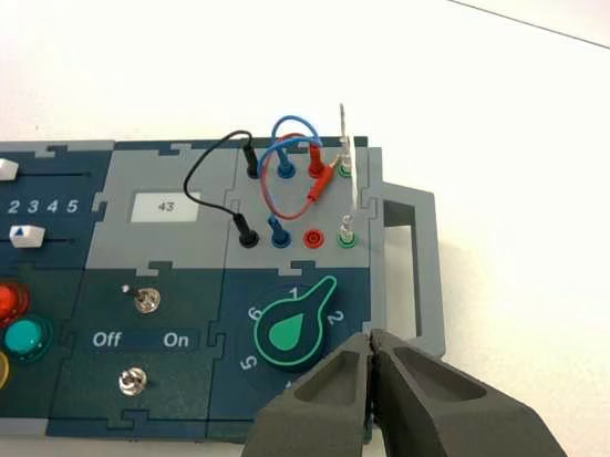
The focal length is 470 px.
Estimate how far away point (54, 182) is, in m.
0.355
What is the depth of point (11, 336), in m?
0.301
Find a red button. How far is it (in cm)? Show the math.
Pixel: (4, 301)
Edge pixels: (4, 283), (4, 325)
Apparent size = 325 - 283 = 42 px
True size: about 2.8 cm
Distance from the camera = focal length * true size / apparent size = 470 * 2.8 / 42 = 31.3 cm
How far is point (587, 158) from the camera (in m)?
0.445
